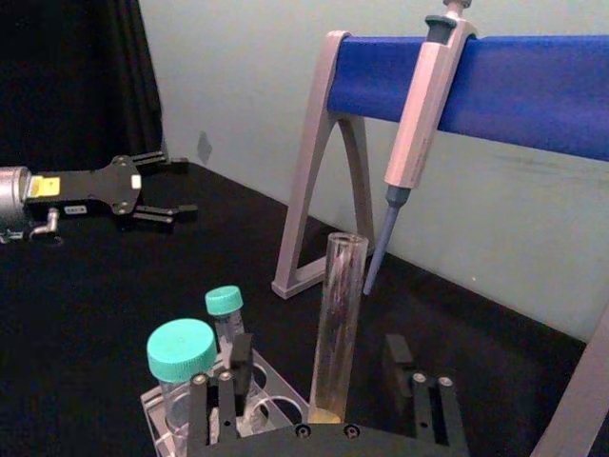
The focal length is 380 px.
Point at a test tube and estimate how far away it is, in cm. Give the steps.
Pixel: (347, 249)
Edges: (319, 326), (355, 331)
Span in the image = √((355 − 319)² + (331 − 326)²) = 36 px
True span ≈ 1.6 cm
Distance from the camera = focal length × true span / span in the image = 380 × 1.6 / 36 = 16.9 cm
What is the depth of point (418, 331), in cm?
37.7
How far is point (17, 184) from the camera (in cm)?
32.6
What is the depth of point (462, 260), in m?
0.441
